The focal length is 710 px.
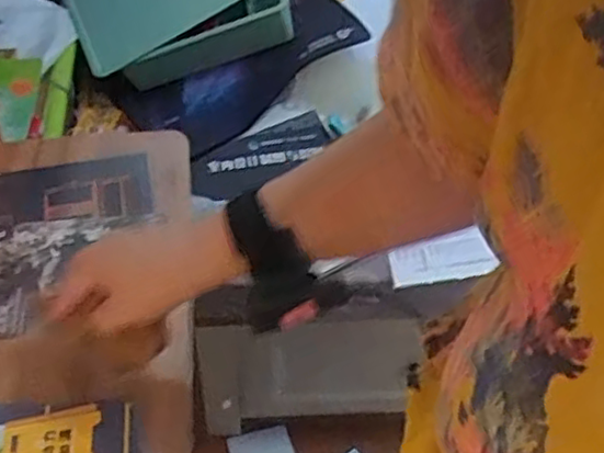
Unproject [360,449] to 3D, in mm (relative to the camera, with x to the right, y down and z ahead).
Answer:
(108, 426, 1359)

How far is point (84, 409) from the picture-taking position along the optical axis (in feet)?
1.82

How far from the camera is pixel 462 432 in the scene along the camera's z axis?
0.31 metres

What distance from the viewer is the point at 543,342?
260 mm

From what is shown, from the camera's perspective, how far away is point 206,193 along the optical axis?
1.05 m

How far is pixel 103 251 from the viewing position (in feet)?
1.67

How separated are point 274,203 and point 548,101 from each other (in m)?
0.24

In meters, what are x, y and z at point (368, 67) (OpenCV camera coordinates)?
(0.098, -0.248, 1.185)

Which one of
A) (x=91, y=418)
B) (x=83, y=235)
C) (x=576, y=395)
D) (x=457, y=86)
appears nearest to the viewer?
(x=576, y=395)

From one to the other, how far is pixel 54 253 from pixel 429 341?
14.61 inches

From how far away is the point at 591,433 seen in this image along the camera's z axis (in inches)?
9.83

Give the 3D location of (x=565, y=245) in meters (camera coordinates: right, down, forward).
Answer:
(0.082, 0.007, 0.246)

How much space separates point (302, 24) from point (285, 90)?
118mm

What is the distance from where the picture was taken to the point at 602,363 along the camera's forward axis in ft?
0.79

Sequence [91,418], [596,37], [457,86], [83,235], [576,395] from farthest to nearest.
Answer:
[83,235] > [91,418] > [457,86] > [576,395] > [596,37]

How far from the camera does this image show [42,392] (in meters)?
0.56

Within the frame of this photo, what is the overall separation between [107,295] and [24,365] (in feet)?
0.49

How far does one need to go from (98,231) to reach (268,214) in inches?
11.78

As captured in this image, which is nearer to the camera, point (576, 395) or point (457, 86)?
point (576, 395)

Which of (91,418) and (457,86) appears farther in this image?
(91,418)

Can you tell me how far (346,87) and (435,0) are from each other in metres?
0.90

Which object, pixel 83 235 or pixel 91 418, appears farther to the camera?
pixel 83 235

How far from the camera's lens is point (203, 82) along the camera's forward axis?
3.917 feet
